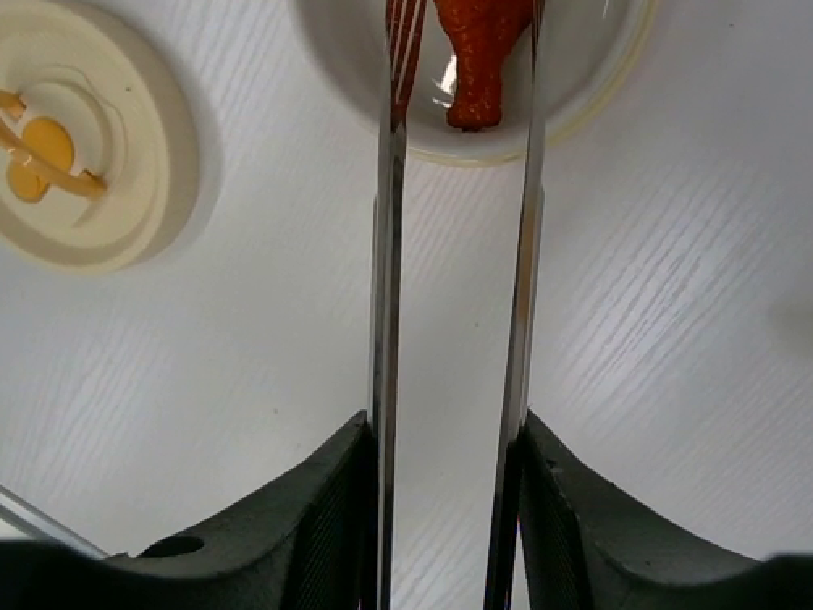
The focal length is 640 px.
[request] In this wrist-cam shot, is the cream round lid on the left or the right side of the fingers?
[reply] left
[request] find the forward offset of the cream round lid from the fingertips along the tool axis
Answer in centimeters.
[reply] 15.1 cm
